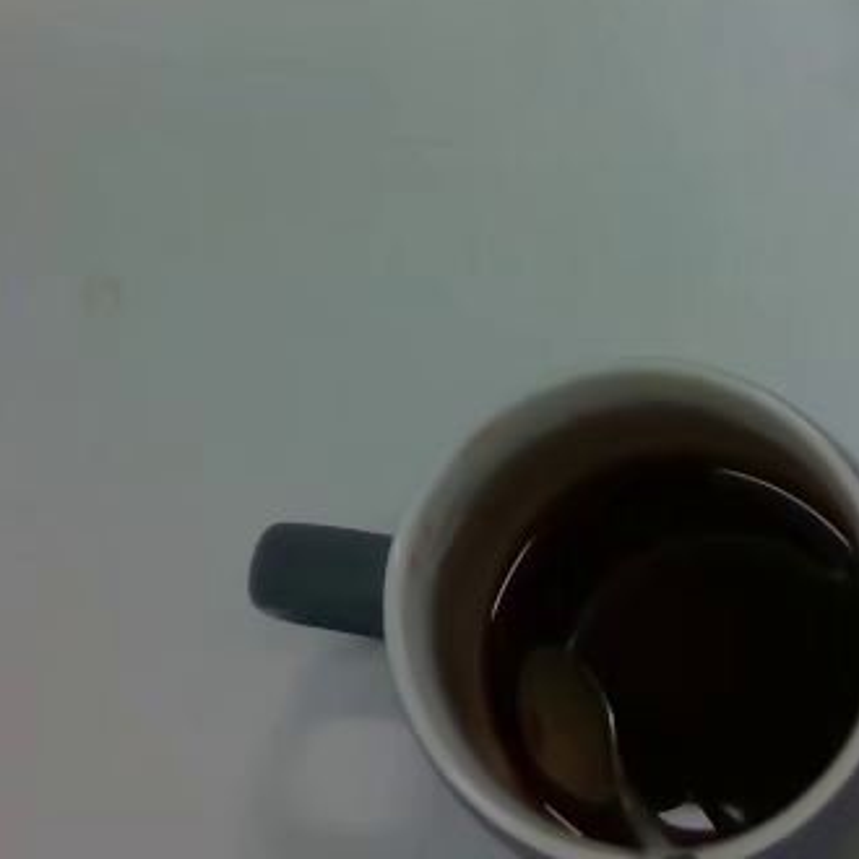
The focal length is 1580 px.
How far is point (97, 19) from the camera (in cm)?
42.7
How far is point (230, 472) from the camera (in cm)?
37.0
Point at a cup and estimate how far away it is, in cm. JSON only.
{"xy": [365, 597], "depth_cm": 33.8}
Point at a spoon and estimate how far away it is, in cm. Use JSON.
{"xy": [568, 727], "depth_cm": 31.1}
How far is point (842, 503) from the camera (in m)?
0.30
